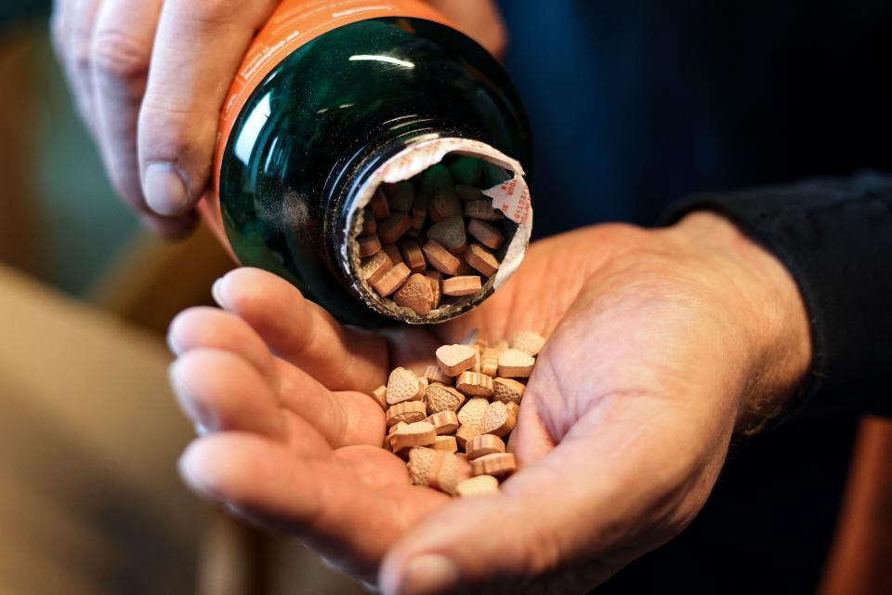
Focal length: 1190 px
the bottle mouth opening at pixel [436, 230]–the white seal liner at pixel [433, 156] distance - 3.9 centimetres.
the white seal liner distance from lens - 26.9 centimetres.
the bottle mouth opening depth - 30.5 centimetres.
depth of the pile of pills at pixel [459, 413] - 31.0 centimetres.
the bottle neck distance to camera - 27.0 centimetres.
